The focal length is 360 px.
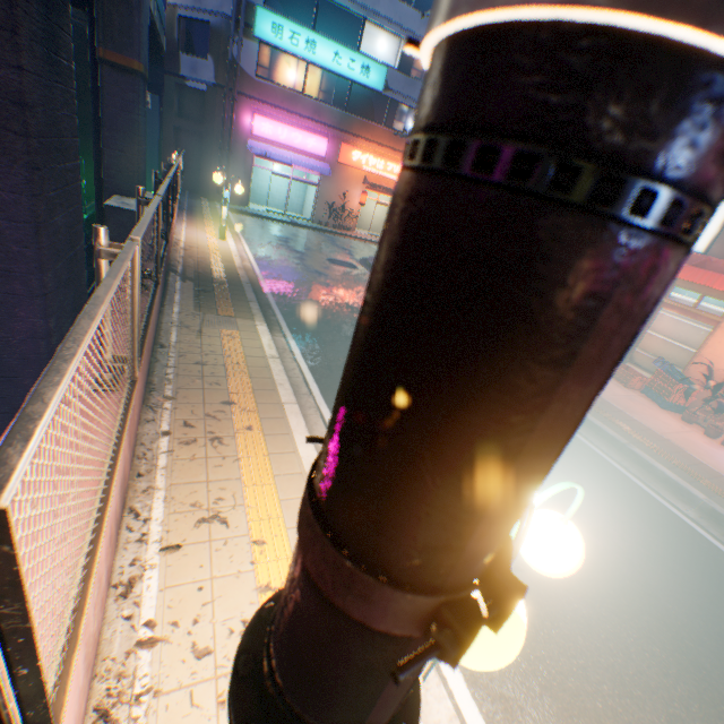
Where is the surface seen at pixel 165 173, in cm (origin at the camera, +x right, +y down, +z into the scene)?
(-460, -441, 848)

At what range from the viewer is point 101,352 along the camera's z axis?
292 cm

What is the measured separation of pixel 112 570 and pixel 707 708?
521cm

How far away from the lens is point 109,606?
2.52m

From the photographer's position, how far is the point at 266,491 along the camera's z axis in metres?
3.78

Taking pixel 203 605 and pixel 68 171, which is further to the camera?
pixel 68 171

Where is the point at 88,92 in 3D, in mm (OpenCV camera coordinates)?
(-27947, -27600, 37031)

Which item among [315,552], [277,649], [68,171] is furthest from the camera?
[68,171]

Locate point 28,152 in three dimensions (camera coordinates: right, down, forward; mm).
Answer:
(-4832, -3043, 5250)

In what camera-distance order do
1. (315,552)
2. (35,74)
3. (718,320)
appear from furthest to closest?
(718,320) > (35,74) > (315,552)

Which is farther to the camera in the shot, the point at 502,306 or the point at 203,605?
the point at 203,605

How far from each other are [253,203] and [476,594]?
29.1 m

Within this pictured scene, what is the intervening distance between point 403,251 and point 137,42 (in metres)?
21.0

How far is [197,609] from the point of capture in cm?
268

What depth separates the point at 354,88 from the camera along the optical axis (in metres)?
22.4

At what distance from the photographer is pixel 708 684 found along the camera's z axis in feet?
11.2

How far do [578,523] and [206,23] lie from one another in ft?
87.1

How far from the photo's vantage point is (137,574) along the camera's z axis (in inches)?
109

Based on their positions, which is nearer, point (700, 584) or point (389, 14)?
point (700, 584)

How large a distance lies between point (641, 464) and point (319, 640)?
845 cm

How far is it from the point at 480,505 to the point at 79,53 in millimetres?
54202

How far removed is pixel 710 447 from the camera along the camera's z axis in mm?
8078

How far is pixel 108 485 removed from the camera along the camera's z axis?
213 cm
